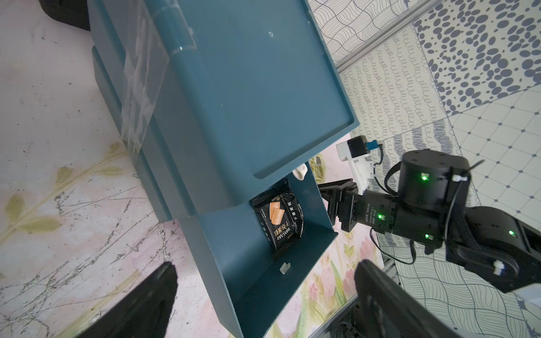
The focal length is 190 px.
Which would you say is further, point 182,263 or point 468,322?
point 468,322

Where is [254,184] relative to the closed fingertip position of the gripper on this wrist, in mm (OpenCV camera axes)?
(-7, -40, 12)

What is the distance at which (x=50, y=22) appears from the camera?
0.815 feet

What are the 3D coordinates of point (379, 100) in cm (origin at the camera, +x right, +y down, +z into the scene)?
(42.3, -22.4, 71.0)

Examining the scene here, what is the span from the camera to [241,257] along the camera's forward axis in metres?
0.259

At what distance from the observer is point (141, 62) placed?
0.127 m

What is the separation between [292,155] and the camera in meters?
0.139

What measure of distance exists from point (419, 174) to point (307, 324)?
1.105ft

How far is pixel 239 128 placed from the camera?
11.5 cm

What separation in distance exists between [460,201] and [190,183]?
0.309 meters

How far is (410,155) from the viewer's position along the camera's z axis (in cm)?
27.5

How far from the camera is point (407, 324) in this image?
0.212 feet

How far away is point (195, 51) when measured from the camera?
10.5 cm

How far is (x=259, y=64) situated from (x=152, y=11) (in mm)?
69

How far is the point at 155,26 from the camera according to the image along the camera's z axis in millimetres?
100

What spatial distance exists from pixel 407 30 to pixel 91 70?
34.31 inches

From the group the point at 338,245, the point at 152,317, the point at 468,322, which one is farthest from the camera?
the point at 468,322

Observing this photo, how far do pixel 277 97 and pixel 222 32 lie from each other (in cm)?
5.4

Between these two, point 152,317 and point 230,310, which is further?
point 230,310

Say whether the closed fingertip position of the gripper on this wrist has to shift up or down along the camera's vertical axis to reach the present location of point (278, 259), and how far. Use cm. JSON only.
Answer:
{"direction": "down", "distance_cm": 8.1}

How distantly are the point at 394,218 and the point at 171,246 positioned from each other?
0.329 meters

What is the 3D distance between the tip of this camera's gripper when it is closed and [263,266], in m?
0.196

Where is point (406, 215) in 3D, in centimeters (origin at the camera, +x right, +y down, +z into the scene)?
(20.2, 6.9, 27.5)

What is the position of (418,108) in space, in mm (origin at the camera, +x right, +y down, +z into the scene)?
(496, -173, 621)

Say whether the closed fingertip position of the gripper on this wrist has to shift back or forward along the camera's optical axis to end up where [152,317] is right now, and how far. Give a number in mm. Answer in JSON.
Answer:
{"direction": "back", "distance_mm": 17}

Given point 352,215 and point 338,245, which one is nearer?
point 352,215

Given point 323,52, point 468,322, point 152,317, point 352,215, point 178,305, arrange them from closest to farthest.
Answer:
point 152,317, point 323,52, point 178,305, point 352,215, point 468,322
